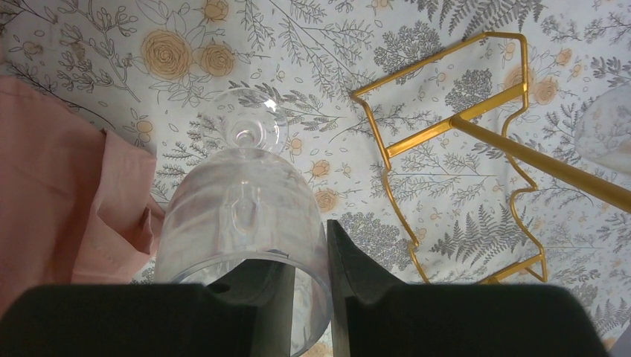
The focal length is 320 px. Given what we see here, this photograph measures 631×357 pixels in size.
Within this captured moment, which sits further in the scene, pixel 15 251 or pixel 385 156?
pixel 385 156

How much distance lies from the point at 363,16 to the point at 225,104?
5.78 inches

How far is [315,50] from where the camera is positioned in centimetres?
28.8

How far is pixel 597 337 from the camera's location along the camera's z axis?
31 mm

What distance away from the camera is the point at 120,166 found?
236 millimetres

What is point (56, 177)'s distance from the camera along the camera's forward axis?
23.3cm

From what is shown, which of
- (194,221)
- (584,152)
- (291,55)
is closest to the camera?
(194,221)

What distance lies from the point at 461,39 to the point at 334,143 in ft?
0.53

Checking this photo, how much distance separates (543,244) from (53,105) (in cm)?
59.9

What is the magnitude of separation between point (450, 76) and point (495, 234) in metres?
0.24

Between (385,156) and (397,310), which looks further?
(385,156)

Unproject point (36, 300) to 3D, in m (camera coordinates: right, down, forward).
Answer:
(-0.029, 0.012, 0.032)

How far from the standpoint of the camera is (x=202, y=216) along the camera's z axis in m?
0.12

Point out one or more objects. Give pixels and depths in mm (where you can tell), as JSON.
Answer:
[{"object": "rack", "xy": [487, 104], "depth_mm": 294}, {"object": "glass", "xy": [245, 209]}]

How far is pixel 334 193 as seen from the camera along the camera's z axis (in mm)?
352

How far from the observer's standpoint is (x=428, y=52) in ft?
1.02

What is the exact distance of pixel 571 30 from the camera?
338 mm

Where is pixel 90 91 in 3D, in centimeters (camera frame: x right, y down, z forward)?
(-18.8, -7.5, 26.2)
